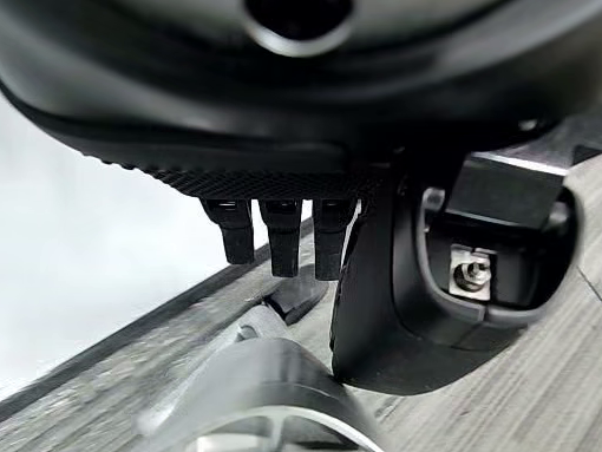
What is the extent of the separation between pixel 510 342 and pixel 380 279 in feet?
0.08

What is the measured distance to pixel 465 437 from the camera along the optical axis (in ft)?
1.98

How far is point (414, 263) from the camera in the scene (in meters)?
0.06

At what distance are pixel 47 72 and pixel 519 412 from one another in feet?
2.78

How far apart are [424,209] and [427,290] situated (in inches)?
0.56

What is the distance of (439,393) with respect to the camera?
624 mm

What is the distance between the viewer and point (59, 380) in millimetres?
475

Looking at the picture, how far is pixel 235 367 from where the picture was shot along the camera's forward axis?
0.17 metres

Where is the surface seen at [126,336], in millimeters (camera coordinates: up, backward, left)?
(-158, -513, 247)

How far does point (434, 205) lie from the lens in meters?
0.06

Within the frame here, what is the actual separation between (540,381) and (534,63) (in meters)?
0.86

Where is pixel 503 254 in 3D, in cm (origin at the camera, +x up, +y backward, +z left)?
(-0.5, -6.2, -3.6)

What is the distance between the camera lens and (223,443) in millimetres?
94

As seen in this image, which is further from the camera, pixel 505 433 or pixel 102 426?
pixel 505 433

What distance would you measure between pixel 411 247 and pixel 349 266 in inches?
1.01

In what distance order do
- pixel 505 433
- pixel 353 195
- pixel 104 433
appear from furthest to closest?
pixel 505 433 > pixel 104 433 > pixel 353 195

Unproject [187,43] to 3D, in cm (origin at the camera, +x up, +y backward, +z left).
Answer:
(2.5, -5.3, 1.5)

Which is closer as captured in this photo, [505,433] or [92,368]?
[92,368]

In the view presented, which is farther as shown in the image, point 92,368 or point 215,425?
point 92,368

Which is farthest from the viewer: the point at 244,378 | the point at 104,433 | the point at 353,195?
the point at 104,433

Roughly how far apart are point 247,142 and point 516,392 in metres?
0.82

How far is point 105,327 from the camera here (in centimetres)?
48.9

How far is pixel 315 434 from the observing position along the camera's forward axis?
9.9 cm
